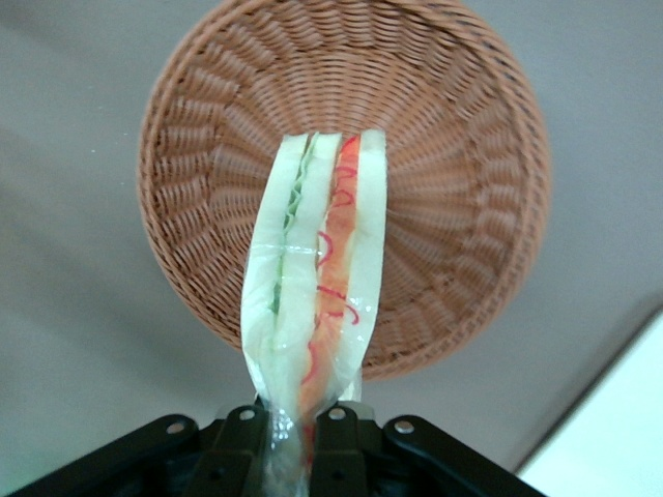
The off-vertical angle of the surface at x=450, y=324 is 29°.
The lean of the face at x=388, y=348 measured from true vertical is 29°.
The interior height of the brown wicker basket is 1.8 in.
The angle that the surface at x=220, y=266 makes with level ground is 59°.
